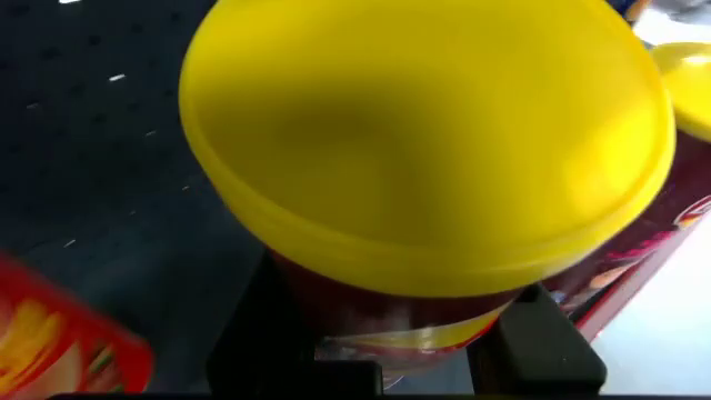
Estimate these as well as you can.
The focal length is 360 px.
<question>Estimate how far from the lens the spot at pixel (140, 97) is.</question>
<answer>Approximately 9.7 in</answer>
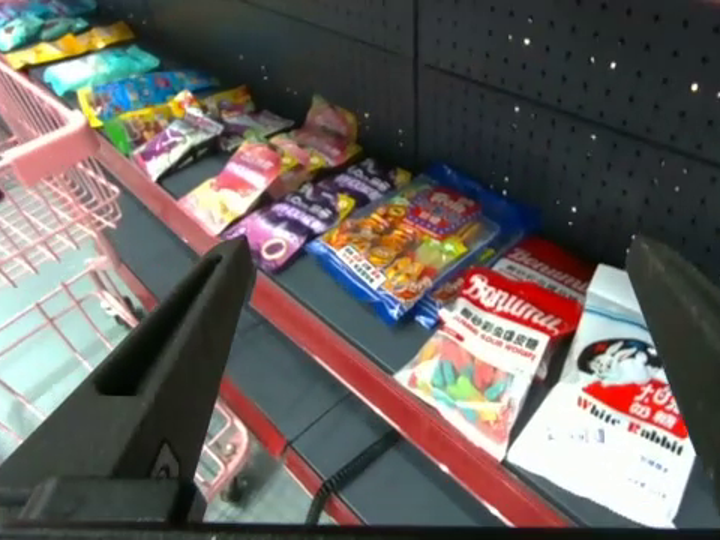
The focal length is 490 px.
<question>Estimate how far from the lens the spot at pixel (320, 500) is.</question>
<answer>Approximately 32.6 in</answer>
